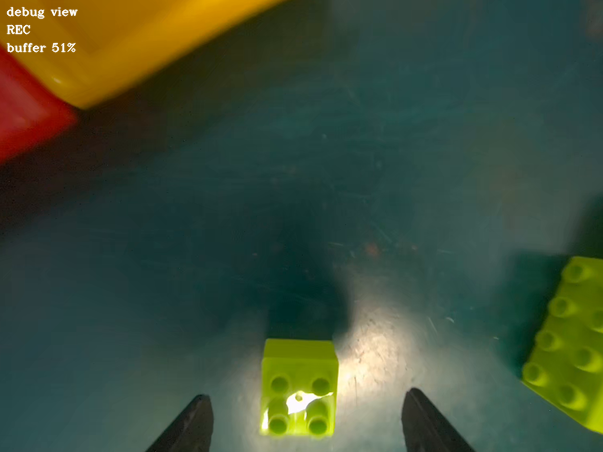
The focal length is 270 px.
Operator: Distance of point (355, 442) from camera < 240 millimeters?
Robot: Yes.
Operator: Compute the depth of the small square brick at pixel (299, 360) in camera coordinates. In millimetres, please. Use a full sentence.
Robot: The photo places the small square brick at pixel (299, 360) at a depth of 103 millimeters.
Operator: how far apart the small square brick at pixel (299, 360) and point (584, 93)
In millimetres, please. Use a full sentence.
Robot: The estimated distance from point (584, 93) to the small square brick at pixel (299, 360) is 168 millimeters.
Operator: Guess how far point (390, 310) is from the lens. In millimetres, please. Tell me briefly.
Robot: Along the camera's viewing axis, point (390, 310) is 127 millimeters out.
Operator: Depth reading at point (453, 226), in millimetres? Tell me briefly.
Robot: From the lens, point (453, 226) is about 125 millimeters away.
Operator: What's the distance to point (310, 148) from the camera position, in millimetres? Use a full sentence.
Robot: In this image, the depth of point (310, 148) is roughly 120 millimeters.
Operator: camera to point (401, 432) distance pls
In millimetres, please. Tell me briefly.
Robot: The distance between the lens and point (401, 432) is 132 millimeters.
